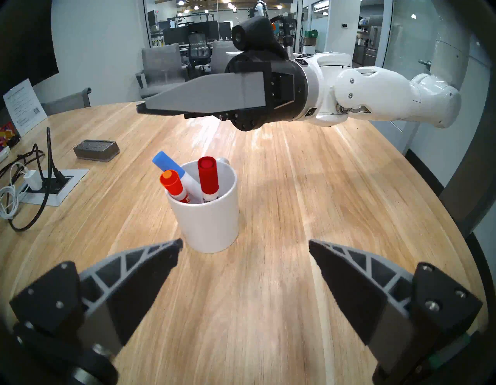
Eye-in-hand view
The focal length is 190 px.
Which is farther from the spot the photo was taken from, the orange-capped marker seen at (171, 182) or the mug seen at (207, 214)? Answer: The mug is further away.
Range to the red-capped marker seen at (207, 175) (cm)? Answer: Its depth is about 16.8 centimetres.
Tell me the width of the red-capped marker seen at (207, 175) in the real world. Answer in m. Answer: Looks like 0.017 metres.
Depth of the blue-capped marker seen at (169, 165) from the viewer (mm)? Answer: About 185 millimetres from the camera.
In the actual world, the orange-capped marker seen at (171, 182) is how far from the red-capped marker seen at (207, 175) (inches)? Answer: Looks like 1.4 inches.
